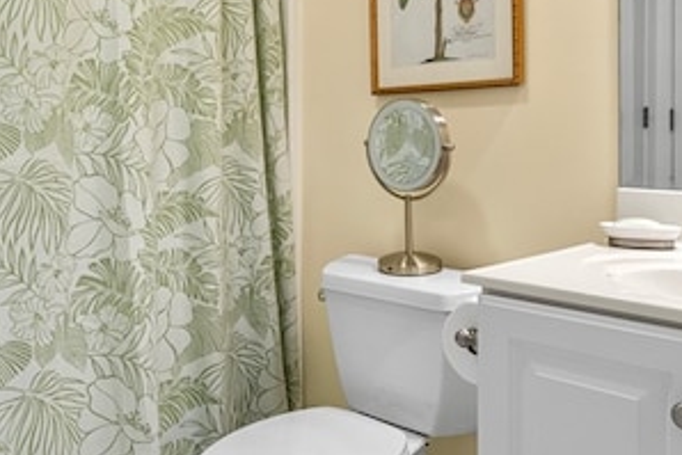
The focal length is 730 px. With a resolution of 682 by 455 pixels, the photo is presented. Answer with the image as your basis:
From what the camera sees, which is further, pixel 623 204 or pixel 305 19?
pixel 305 19

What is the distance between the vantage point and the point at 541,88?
5.29 feet

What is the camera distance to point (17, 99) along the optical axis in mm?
1506

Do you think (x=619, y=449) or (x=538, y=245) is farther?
(x=538, y=245)

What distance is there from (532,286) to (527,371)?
13cm

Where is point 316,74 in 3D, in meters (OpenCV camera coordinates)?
(-0.07, -0.44, 2.05)

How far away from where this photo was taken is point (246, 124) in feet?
6.49

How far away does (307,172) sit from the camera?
211cm

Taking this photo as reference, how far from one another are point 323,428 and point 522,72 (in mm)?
885

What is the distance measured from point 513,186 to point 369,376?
0.54 meters

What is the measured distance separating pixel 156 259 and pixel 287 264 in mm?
446

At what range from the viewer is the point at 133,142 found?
168 centimetres

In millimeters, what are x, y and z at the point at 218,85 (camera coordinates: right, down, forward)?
(-323, -373, 1850)

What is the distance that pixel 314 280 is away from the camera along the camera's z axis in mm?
2129

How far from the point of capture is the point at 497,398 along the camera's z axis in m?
1.14

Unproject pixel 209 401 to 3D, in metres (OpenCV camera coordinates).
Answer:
(-0.35, 0.45, 1.93)

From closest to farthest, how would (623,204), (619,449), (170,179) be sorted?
(619,449)
(623,204)
(170,179)

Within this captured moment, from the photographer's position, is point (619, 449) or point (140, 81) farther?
point (140, 81)

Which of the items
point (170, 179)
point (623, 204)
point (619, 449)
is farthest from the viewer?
point (170, 179)

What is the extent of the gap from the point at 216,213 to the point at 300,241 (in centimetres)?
35

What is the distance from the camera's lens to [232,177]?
1.98 meters

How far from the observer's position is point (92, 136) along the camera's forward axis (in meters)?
1.64

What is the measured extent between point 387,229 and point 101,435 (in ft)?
2.84
